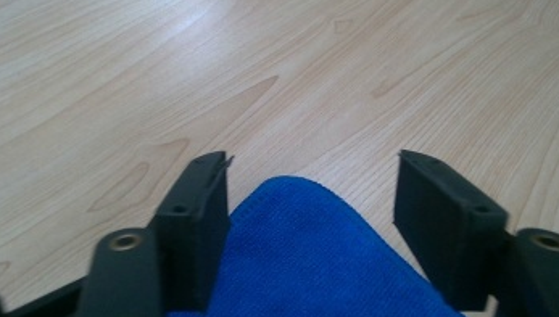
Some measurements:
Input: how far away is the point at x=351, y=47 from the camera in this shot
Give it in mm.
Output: roughly 247 millimeters
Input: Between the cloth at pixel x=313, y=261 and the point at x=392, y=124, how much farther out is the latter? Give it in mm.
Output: roughly 49 millimeters
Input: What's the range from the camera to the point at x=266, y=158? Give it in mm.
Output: roughly 194 millimeters
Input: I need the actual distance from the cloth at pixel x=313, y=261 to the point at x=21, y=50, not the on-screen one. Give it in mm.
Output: roughly 222 millimeters
